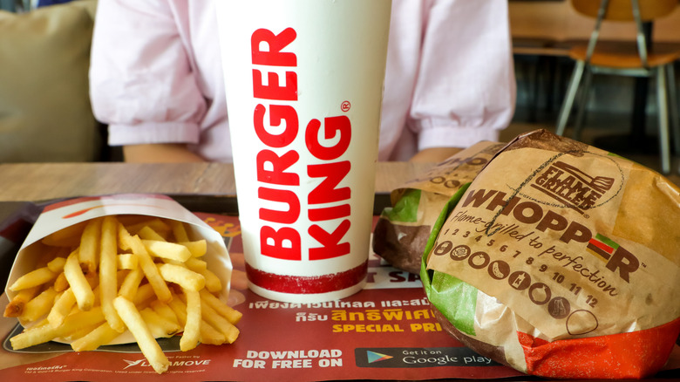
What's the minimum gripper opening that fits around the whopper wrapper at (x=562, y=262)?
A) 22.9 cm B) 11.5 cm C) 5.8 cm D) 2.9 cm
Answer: B
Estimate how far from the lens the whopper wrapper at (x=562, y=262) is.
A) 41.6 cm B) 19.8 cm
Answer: A
